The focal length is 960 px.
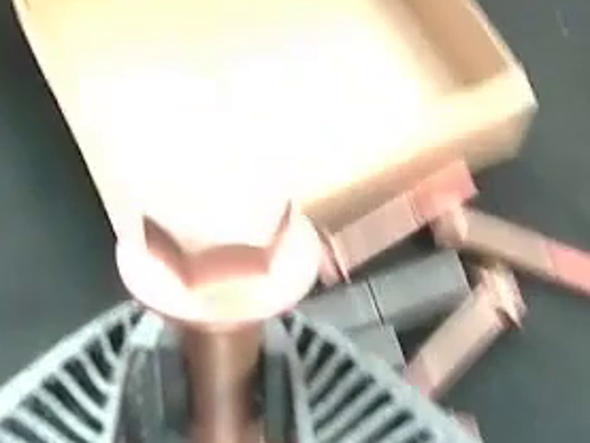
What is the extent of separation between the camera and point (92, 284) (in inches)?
15.71

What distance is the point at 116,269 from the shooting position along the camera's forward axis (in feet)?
1.32

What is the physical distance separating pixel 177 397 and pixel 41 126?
1.130 ft

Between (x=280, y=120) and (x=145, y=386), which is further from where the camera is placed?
(x=280, y=120)

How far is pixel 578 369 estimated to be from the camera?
0.36 metres

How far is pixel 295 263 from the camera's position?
114 mm

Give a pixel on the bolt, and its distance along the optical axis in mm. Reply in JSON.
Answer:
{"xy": [216, 288], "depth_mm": 111}

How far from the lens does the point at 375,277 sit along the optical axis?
38.5 cm

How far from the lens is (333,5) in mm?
473

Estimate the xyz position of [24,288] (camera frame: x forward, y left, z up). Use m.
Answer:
(0.401, 0.111, -0.027)

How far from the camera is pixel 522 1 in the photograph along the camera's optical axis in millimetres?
465

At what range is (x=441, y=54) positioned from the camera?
446 mm

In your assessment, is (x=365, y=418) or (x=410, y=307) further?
(x=410, y=307)

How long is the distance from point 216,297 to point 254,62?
1.169 feet

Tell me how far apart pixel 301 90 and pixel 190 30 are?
7.0 centimetres

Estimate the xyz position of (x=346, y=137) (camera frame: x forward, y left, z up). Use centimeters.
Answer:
(42.7, -2.3, 3.8)

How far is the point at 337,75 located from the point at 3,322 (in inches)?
7.21
